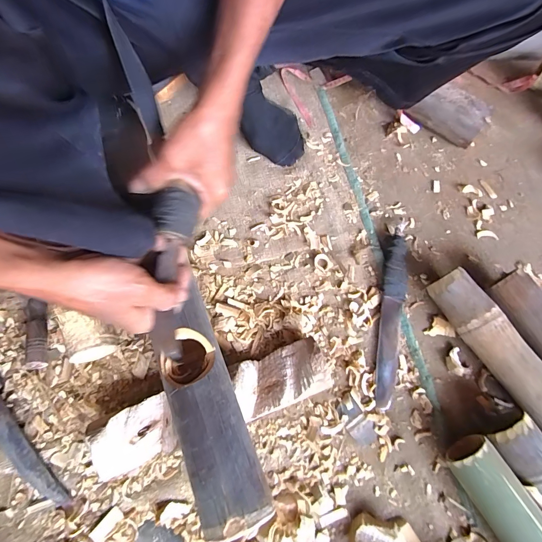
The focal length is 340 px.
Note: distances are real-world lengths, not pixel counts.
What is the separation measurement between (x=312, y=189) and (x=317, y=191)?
0.033ft

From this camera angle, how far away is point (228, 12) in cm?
30.7

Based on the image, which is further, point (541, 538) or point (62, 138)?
point (541, 538)

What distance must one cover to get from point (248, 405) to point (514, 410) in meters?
0.351

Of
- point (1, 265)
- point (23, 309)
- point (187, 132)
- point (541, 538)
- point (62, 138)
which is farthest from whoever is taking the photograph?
point (23, 309)

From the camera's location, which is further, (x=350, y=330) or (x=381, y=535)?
(x=350, y=330)

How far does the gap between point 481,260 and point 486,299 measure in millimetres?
103

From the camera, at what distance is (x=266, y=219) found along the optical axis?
566 mm

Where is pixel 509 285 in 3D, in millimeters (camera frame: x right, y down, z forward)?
(328, 19, 473)

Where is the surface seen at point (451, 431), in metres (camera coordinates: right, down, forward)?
(0.238, 0.212, 0.455)

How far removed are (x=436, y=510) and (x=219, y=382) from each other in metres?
0.314

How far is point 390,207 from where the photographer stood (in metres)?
0.581

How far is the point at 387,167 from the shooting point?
60.9 cm

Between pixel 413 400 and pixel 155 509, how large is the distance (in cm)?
35.7

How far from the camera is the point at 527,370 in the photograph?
1.395 ft

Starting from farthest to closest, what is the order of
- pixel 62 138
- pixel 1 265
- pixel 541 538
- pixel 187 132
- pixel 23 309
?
pixel 23 309 → pixel 541 538 → pixel 187 132 → pixel 62 138 → pixel 1 265

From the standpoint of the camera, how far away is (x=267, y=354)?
1.606 ft

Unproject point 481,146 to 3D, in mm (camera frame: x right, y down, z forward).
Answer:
(378, -223, 618)

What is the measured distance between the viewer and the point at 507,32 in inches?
13.49

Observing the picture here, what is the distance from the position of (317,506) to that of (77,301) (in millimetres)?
367

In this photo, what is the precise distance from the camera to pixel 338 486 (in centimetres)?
43.3

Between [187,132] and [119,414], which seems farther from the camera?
[119,414]

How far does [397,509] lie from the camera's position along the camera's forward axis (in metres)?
0.423
